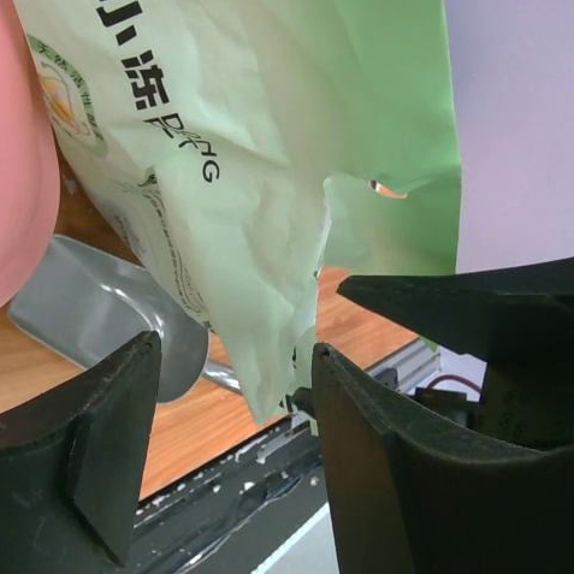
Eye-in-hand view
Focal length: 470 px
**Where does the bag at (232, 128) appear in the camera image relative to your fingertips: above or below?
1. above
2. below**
1. above

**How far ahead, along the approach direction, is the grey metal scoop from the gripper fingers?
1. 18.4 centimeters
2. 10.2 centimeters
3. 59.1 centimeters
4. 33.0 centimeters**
2. 10.2 centimeters

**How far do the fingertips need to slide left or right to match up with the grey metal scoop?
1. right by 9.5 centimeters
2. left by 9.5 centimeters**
2. left by 9.5 centimeters

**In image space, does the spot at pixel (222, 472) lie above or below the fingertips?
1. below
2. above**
1. below

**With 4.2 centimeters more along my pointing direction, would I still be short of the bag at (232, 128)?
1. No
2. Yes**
2. Yes

